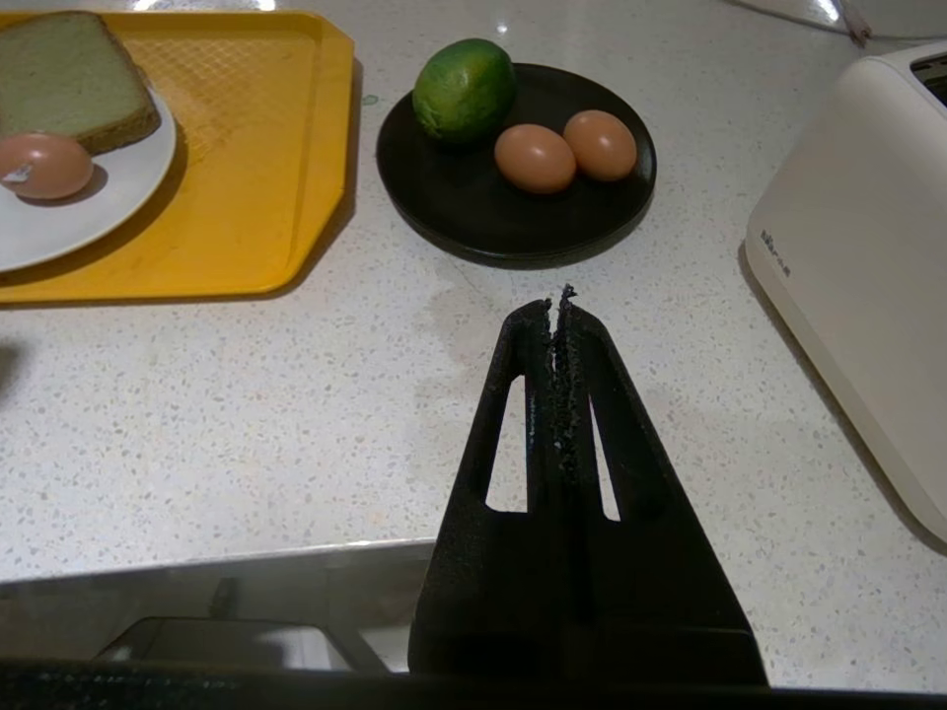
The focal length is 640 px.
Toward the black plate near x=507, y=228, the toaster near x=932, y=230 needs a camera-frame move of 19 centimeters left, 3 centimeters up and 15 centimeters forward.
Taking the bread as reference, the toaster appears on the right side in the photo.
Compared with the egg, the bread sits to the left in the photo.
